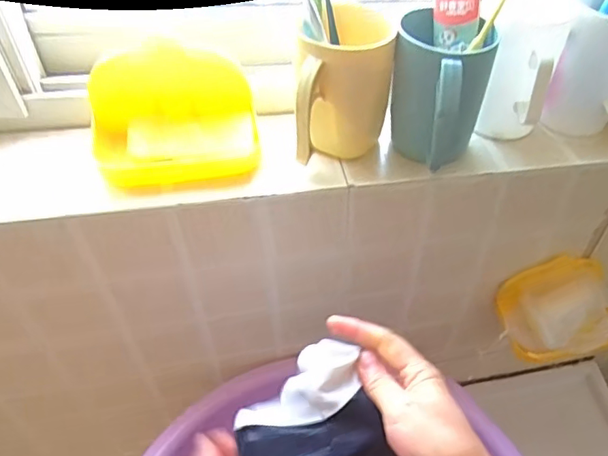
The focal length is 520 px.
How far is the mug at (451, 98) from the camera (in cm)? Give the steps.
Opposite edges: (431, 8), (394, 151)
Actual span ≈ 12.7 cm
Span in pixels = √((431 - 394)² + (151 - 8)²) = 148 px
Distance = focal length · actual span / span in pixels = 520 · 12.7 / 148 = 44.6 cm
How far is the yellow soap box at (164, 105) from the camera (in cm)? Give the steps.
Opposite edges: (91, 114), (255, 114)
Actual span ≈ 13.7 cm
Span in pixels = 255 - 91 = 164 px
Distance = focal length · actual span / span in pixels = 520 · 13.7 / 164 = 43.4 cm
